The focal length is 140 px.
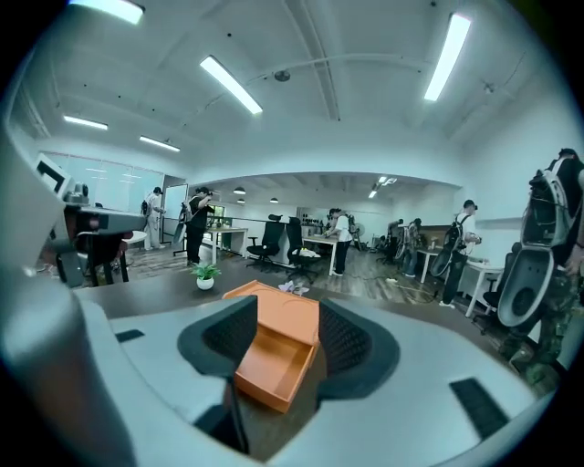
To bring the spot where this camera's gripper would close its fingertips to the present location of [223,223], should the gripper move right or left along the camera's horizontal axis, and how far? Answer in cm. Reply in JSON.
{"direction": "left", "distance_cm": 157.2}

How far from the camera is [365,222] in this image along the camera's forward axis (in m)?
4.825

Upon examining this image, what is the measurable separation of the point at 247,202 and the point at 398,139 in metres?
5.941

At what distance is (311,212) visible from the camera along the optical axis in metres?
5.494

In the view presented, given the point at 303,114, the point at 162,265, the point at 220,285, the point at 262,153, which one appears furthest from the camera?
the point at 262,153

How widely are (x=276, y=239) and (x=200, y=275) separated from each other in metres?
2.397

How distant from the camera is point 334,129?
2547mm

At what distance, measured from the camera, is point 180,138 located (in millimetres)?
3471

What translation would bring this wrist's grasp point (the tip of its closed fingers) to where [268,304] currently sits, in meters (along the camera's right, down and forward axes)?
(-0.045, 0.126, 0.205)

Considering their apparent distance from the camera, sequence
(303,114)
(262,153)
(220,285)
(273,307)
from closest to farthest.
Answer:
(273,307) < (220,285) < (303,114) < (262,153)

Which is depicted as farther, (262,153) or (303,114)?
(262,153)

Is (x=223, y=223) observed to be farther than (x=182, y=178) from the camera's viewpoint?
No

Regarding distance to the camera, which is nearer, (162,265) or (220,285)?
(220,285)

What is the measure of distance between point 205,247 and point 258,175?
9.145 feet

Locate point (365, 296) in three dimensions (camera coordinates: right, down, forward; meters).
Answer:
(1.230, 1.078, 1.963)

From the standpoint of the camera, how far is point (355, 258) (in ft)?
15.387

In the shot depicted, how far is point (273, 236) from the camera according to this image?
9.414 ft

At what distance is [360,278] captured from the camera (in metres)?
2.776

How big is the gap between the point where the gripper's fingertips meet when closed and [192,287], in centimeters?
53.6

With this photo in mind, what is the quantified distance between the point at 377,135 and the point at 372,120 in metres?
0.381

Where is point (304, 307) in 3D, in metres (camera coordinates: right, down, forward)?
(0.034, 0.185, 0.306)

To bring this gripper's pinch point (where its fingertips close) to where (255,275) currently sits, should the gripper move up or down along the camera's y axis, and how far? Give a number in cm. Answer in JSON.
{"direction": "down", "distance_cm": 17.9}

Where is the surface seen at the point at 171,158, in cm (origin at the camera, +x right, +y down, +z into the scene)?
(-419.6, -257.0, 363.8)

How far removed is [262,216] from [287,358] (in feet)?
20.109

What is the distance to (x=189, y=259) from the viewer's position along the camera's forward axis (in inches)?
97.39

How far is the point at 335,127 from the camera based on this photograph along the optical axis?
8.306 ft

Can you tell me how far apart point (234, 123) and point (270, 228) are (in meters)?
3.125
